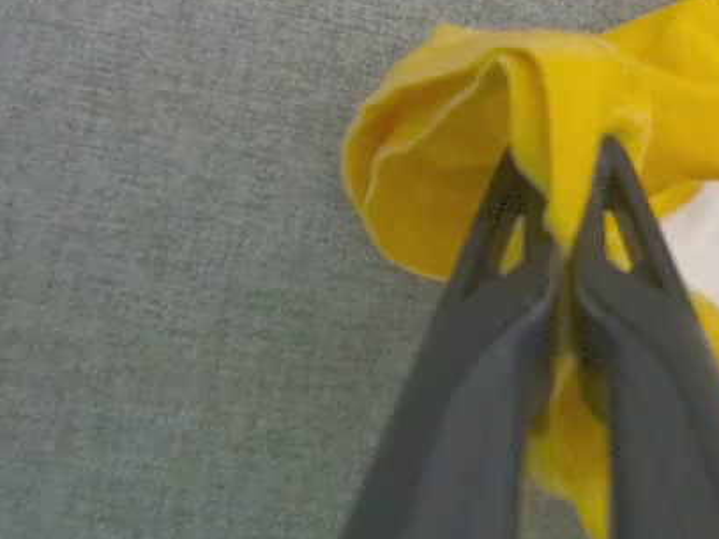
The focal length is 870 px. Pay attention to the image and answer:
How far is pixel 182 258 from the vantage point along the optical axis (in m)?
0.150

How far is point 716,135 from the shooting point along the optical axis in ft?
0.498

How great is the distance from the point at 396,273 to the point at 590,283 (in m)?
0.073

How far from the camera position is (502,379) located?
0.074 m

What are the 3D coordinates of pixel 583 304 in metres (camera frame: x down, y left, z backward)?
(0.003, -0.021, -0.080)

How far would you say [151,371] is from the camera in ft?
0.484

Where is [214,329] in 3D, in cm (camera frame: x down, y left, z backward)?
(0.9, 2.2, -14.9)

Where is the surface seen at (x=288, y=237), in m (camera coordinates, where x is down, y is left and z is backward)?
(-0.006, 0.011, -0.151)

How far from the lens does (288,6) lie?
15.6 centimetres

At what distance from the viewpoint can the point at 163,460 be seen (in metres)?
0.146

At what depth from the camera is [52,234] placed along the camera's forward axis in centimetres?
14.9

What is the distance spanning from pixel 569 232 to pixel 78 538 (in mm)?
94

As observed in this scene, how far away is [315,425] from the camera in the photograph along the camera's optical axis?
0.148m

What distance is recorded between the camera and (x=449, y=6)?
15.7 cm
